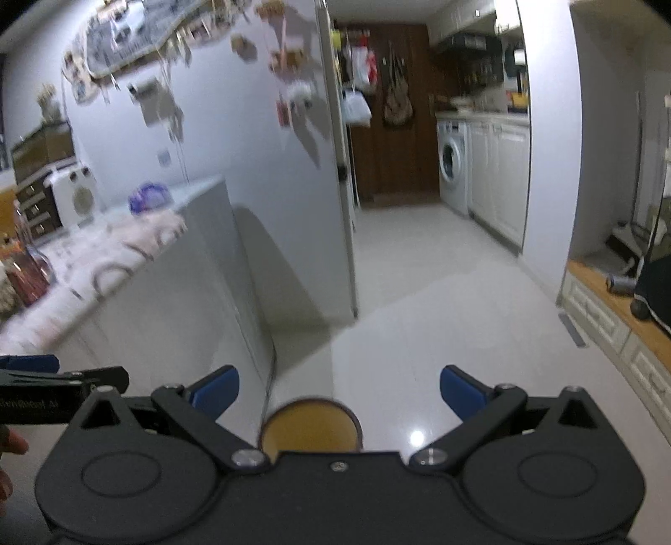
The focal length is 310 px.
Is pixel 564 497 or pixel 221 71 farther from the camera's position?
pixel 221 71

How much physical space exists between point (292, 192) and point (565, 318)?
1.396 metres

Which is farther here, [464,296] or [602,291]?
[464,296]

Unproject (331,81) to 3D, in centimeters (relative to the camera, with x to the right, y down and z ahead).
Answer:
(-4.0, -74.1, 92.3)

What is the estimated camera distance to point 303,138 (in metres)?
1.025

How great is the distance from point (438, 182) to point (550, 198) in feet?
6.450

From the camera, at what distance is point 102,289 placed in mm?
352

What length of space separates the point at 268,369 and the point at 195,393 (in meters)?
1.112

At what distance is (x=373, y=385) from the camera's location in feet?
3.677

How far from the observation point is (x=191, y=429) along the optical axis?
64 millimetres

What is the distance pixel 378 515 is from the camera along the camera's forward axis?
4.1cm

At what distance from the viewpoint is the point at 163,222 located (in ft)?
1.838

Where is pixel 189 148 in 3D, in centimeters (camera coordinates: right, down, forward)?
(-58.6, -54.8, 100.5)

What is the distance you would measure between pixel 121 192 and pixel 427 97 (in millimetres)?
2898

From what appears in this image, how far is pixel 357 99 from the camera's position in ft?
7.511

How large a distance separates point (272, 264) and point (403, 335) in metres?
0.641

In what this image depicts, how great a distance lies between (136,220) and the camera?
59.1cm

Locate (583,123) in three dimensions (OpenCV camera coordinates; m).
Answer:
(1.030, -0.718, 0.886)

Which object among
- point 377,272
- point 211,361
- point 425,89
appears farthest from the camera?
point 425,89

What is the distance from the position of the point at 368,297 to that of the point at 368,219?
1.299 m

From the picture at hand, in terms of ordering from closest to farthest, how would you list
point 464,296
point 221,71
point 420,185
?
1. point 221,71
2. point 464,296
3. point 420,185

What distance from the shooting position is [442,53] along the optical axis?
218.8cm
